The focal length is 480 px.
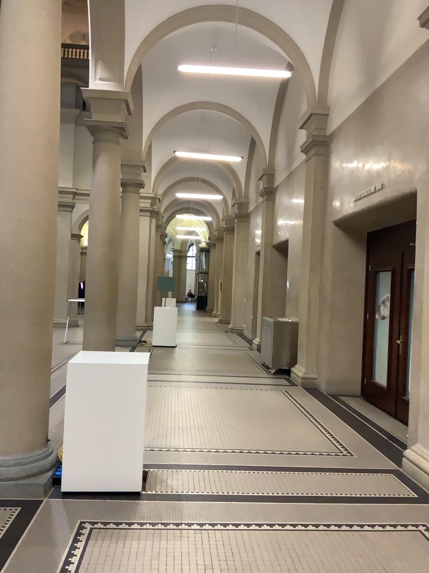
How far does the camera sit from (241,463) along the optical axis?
170 inches

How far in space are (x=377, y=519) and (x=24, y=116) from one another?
3.95m

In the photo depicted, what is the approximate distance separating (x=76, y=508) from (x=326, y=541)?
1.72 m

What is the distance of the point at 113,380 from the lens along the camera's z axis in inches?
144

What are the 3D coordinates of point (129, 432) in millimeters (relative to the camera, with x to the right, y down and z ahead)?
(-638, 1150, 3617)

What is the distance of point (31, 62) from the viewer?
3.65m

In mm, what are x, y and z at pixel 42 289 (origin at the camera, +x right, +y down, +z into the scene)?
(-1349, 67, 3756)

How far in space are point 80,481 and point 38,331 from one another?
1183 mm

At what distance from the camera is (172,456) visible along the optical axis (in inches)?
173

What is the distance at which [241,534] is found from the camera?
3121 mm

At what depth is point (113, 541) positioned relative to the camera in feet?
9.75

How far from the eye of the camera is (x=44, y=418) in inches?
151

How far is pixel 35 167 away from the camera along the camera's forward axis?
3691 millimetres

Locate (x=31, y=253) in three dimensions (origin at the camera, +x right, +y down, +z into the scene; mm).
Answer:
(-1406, -210, 3676)

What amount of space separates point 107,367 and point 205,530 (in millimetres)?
1355

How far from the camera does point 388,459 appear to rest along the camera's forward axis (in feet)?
15.2
